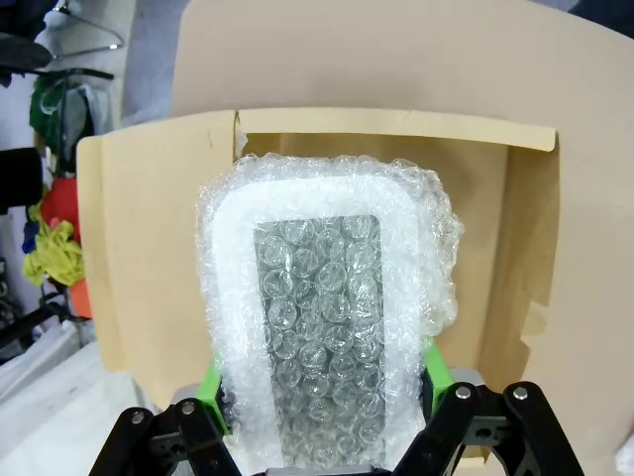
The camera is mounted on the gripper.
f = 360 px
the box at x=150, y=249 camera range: 24.3 cm
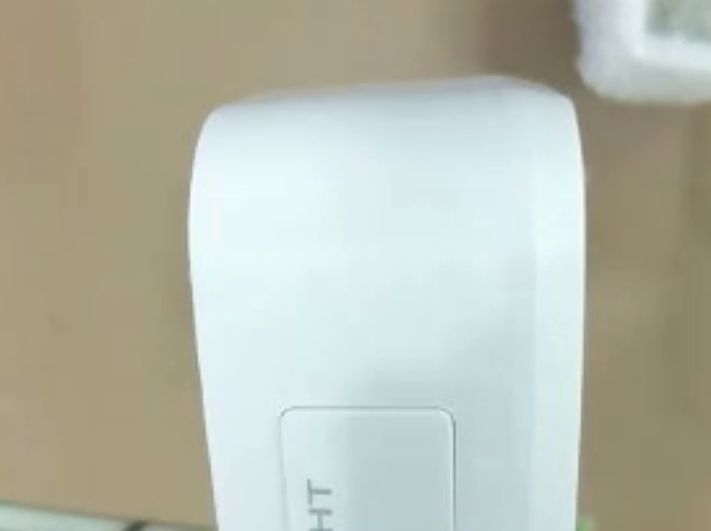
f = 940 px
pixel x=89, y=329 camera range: 55.9 cm
